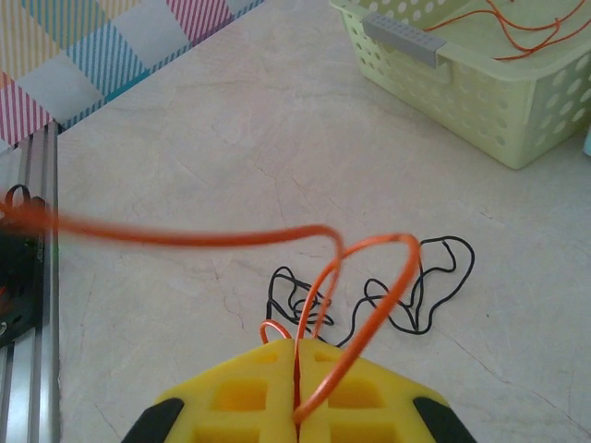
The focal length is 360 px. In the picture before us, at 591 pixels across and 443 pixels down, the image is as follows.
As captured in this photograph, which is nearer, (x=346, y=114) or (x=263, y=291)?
(x=263, y=291)

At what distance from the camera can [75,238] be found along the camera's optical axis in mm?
387

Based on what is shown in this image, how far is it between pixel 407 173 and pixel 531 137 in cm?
8.3

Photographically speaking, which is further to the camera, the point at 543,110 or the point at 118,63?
the point at 118,63

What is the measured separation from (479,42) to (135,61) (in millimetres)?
522

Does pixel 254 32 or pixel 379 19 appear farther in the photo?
pixel 254 32

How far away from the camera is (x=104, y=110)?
21.73 inches

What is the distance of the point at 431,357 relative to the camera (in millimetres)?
201

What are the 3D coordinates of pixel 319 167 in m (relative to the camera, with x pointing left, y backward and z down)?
(-0.024, -0.317, -0.048)

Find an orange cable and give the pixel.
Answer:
(231, 238)

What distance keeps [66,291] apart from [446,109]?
37.0cm

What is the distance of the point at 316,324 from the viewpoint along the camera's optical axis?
0.221 m

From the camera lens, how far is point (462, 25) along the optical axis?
35.2 cm

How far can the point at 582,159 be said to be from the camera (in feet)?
0.768

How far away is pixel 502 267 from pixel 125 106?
1.730 feet

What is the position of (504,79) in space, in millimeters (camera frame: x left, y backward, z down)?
(-110, -185, -74)

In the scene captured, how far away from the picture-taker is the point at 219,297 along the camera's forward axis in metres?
0.275

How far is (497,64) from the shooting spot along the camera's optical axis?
0.631 feet
